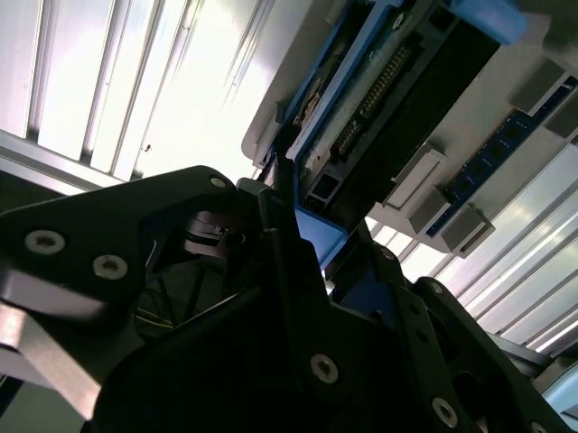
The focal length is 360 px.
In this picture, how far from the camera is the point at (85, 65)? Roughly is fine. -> It's 24 centimeters away.
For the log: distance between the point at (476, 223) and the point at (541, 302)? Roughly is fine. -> Best guess: 16 centimeters.
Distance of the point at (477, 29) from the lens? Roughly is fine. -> Roughly 9 centimeters from the viewpoint.
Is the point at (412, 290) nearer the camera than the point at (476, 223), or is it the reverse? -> The point at (412, 290) is in front.
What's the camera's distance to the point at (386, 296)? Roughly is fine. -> About 10 centimeters.
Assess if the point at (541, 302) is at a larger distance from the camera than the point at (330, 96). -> Yes
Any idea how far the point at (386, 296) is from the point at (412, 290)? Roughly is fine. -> Roughly 2 centimeters.
